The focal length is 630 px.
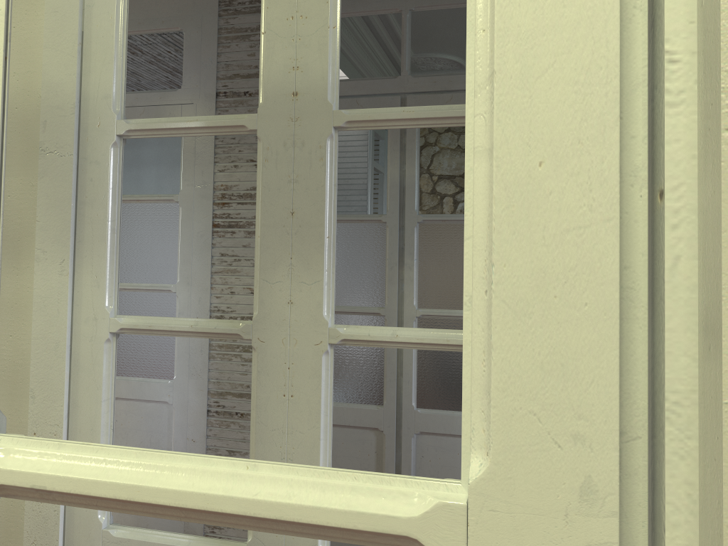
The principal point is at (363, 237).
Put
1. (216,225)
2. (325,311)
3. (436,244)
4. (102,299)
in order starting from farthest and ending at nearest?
(216,225), (436,244), (102,299), (325,311)

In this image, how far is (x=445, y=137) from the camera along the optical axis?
275cm

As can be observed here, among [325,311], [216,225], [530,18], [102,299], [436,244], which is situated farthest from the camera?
[216,225]

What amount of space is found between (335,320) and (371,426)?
1.59 ft

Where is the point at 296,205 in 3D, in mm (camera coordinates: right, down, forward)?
(-139, -67, 1286)

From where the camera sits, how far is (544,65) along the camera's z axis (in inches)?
13.4

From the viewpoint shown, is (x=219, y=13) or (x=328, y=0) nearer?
(x=328, y=0)

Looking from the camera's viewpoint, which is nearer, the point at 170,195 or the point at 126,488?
the point at 126,488

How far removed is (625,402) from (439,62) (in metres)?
2.59

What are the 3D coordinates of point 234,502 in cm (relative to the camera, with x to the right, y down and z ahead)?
(-8, 16, 37)

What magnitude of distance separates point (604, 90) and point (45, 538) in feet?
5.02

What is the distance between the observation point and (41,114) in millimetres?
1439

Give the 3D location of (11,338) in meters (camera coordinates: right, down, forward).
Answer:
(-0.81, 0.23, 1.44)

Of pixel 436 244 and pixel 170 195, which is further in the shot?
pixel 170 195

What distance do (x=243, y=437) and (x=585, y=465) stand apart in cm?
280

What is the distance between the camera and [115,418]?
310 cm

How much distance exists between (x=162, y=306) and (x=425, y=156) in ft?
4.78

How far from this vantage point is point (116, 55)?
1.41 meters

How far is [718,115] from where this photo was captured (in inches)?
11.3

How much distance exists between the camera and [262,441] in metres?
1.28

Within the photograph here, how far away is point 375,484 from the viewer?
368 mm

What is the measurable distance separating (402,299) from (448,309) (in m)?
0.21

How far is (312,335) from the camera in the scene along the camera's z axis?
1265mm
